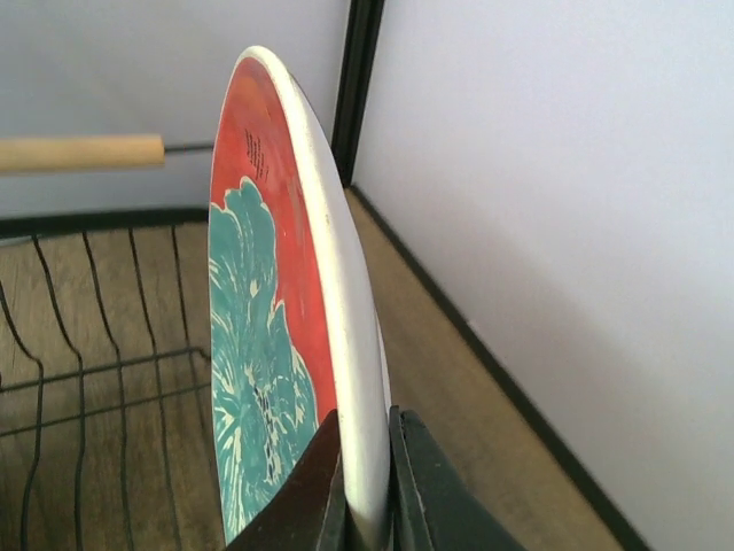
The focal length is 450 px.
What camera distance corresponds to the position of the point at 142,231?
495 millimetres

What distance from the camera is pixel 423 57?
465 millimetres

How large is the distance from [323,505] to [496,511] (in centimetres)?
34.8

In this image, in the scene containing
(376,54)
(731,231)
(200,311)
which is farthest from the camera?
(376,54)

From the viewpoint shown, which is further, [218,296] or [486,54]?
[486,54]

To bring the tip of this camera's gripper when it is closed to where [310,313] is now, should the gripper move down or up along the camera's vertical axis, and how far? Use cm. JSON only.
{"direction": "up", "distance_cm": 2.3}

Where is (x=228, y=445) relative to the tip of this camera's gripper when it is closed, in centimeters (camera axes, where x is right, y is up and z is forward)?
(-7.3, -5.5, 13.9)

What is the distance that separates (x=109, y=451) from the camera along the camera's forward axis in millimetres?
331

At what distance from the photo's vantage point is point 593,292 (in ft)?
1.172

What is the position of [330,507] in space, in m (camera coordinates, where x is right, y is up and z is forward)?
(-0.005, -0.031, 0.059)

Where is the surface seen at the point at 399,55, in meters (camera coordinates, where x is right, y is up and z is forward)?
(0.039, 0.246, 0.499)

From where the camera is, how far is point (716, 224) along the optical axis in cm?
27.2

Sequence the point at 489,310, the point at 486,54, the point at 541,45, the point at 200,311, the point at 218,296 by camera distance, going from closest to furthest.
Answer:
1. the point at 218,296
2. the point at 541,45
3. the point at 486,54
4. the point at 200,311
5. the point at 489,310

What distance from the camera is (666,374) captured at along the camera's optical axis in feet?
1.050

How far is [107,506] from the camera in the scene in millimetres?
306

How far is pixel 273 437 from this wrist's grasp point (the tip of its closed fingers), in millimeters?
104

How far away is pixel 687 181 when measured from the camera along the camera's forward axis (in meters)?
0.280

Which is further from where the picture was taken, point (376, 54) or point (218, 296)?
point (376, 54)

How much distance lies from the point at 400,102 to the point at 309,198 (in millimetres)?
484

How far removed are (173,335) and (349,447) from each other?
15.29 inches

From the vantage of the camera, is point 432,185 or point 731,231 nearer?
point 731,231

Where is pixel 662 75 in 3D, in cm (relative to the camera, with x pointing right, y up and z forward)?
(18.7, 12.5, 27.7)

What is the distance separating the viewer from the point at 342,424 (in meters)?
0.064

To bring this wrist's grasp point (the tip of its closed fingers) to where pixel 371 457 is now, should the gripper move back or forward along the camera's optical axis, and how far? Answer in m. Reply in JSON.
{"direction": "back", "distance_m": 0.032}

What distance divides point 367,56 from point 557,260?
33.7 centimetres

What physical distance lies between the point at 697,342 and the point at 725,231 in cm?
7.7

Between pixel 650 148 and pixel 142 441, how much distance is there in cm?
42.0
